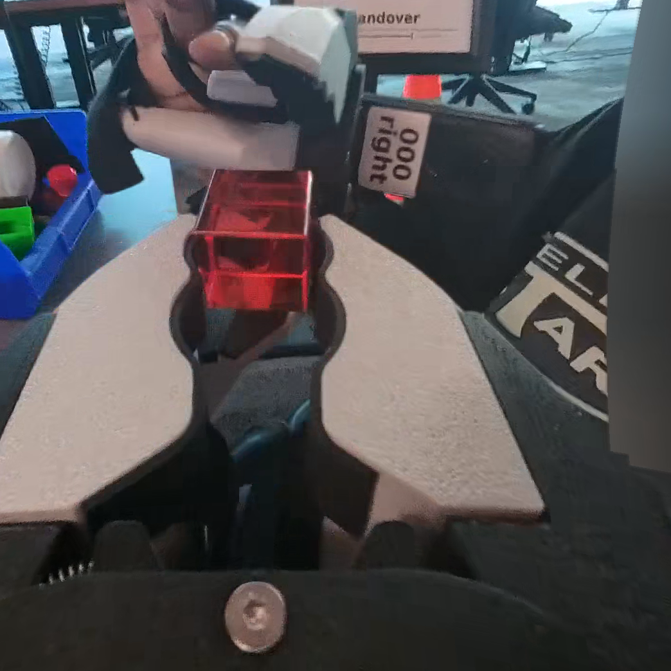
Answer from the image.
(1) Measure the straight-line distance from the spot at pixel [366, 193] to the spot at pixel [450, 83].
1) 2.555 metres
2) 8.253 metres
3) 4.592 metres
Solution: 1
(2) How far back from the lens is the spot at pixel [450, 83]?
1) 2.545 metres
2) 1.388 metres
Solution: 1
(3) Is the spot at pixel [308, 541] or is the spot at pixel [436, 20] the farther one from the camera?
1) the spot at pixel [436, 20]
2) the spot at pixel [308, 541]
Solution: 1
